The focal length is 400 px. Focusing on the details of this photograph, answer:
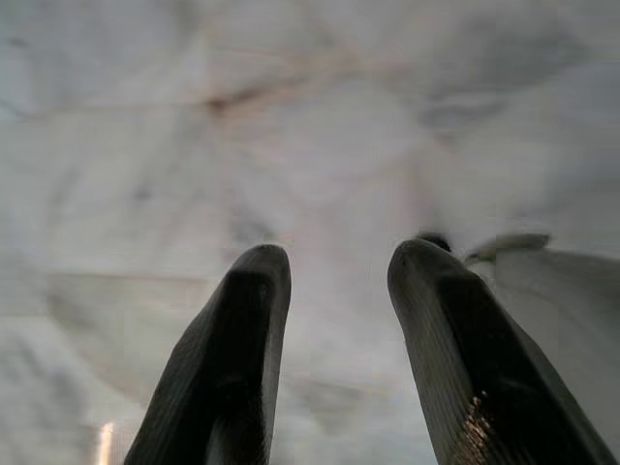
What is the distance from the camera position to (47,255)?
2.690 feet

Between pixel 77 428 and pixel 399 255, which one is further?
pixel 77 428

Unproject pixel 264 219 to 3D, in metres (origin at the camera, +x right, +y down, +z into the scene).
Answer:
(-0.086, -0.024, 0.714)

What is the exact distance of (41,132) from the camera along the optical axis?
82.0cm

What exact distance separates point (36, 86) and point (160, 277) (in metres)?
0.487

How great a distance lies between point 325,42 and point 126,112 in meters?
0.413

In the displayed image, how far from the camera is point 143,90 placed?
2.539ft

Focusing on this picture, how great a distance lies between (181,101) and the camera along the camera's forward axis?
758mm

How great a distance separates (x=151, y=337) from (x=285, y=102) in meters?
0.524

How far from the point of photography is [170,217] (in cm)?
76.1

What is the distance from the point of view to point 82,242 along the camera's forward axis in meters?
0.803

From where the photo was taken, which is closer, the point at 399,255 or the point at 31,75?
the point at 399,255

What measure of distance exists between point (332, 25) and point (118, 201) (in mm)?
533

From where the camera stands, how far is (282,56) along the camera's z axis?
726 millimetres

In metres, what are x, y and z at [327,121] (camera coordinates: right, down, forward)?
(0.027, -0.199, 0.707)

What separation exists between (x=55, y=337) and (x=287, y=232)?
1.809 feet

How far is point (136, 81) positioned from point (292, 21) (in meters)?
0.329

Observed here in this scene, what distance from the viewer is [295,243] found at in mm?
694

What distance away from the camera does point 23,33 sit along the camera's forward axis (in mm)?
825

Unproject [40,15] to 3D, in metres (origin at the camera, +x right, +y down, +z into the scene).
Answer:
(-0.566, -0.451, 0.817)

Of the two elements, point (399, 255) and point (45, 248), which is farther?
point (45, 248)
